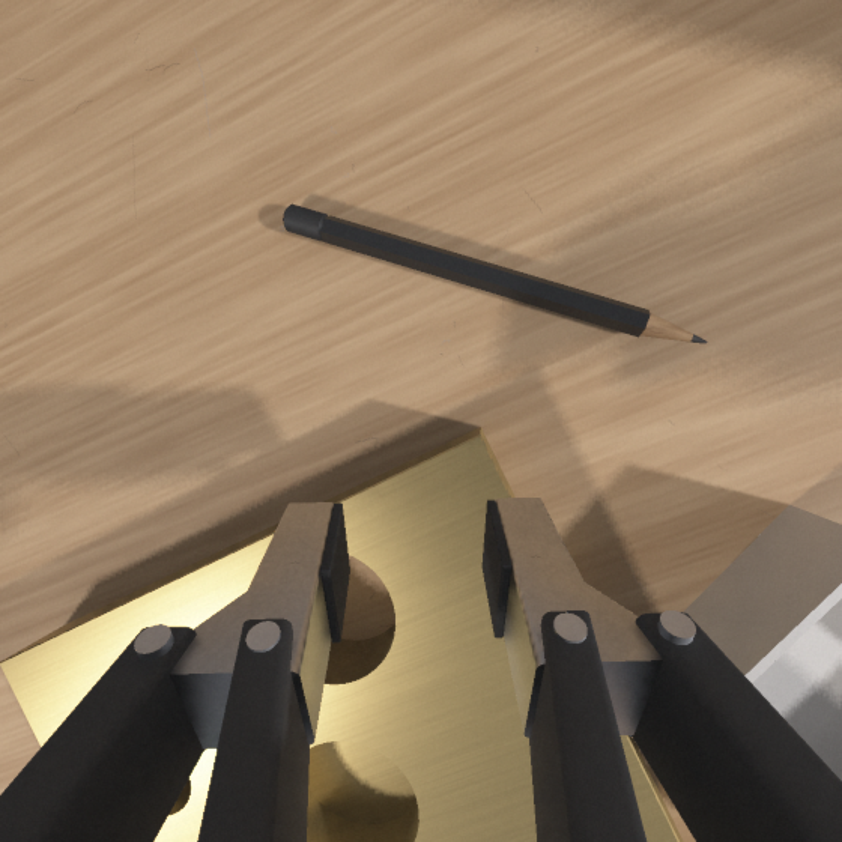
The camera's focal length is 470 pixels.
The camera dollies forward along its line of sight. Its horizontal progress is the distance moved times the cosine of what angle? 82 degrees.
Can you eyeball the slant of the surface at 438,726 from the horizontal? 0 degrees.
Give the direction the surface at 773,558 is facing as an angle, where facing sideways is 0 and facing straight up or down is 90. 0 degrees.
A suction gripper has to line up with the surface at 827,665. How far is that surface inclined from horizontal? 0 degrees.
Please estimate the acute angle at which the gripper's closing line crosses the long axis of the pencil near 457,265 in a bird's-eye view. 19 degrees.
